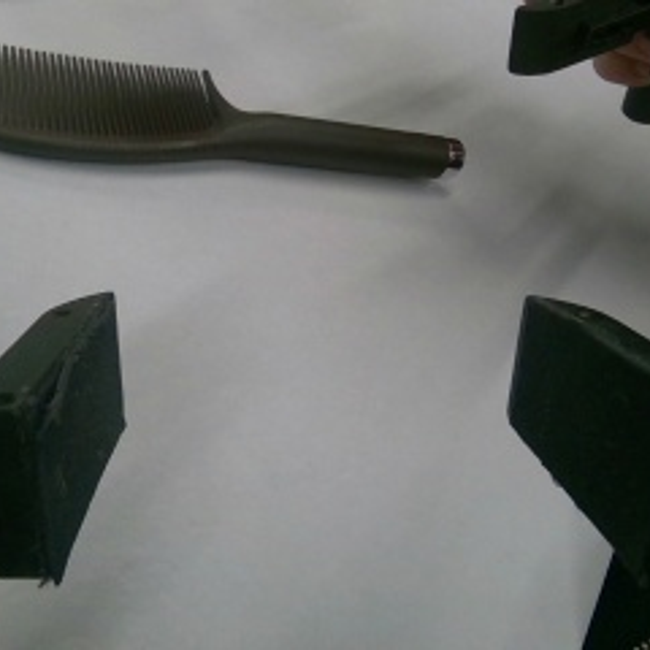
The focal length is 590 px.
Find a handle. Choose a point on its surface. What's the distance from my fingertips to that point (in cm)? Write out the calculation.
Where the fingertips would meet: pixel (310, 335), depth ≈ 11.2 cm
Handle: pixel (274, 139), depth ≈ 22.8 cm
Forward = object depth - fingertip depth = 22.8 - 11.2 = 11.6 cm
Right of the fingertips ≈ -0.3 cm
Down from the fingertips ≈ -7.4 cm
Distance = √(forward² + right² + down²) = √(11.6² + (-0.3)² + (-7.4)²) = 13.8 cm
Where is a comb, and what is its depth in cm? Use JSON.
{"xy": [31, 101], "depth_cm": 20.1}
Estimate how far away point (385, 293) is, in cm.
22.8
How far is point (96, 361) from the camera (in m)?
0.09
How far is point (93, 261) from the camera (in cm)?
18.1
